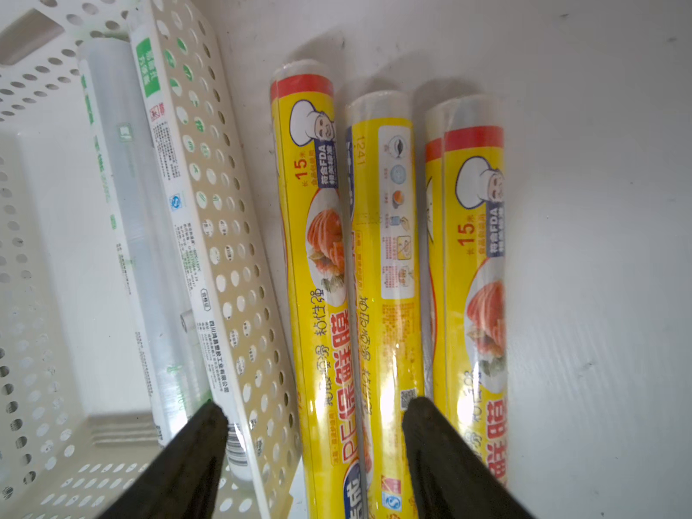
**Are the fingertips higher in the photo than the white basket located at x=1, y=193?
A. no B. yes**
A

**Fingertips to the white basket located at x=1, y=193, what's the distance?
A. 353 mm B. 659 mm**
A

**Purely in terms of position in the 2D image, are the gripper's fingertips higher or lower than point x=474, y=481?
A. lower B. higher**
B

